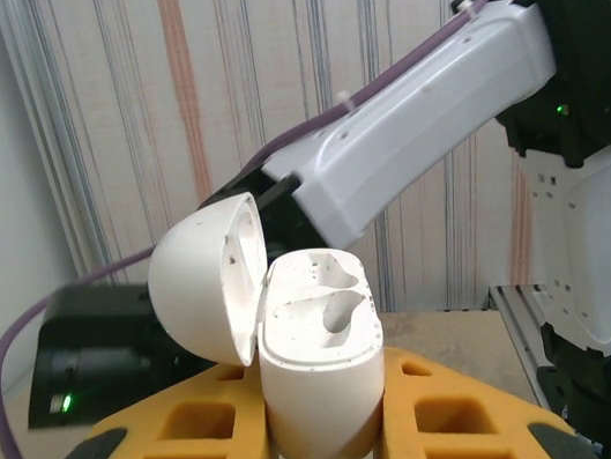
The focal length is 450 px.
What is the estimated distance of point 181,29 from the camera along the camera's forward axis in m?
0.698

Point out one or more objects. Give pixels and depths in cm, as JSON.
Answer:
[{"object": "charging case", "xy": [318, 395], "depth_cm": 6.8}]

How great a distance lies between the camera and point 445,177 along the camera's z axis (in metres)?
0.718

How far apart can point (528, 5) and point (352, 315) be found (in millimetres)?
267

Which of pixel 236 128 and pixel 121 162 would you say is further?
pixel 121 162

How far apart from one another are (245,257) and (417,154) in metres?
0.197

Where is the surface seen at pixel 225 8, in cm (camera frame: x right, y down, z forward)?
(-12.1, -33.6, 67.6)

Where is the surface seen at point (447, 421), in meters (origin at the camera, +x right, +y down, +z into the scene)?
(0.022, 0.030, 0.072)

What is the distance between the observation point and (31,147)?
0.825 metres

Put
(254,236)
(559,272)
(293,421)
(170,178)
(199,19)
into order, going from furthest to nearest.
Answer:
1. (170,178)
2. (199,19)
3. (559,272)
4. (254,236)
5. (293,421)

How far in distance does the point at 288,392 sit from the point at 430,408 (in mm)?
22

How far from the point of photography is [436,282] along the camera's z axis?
790 mm

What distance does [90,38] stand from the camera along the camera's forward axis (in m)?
0.723

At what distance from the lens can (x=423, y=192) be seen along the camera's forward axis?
0.732m

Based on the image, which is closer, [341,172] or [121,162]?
[341,172]

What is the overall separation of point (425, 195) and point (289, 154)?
0.505 metres

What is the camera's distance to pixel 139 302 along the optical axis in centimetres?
24.3

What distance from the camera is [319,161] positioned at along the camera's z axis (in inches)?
9.55
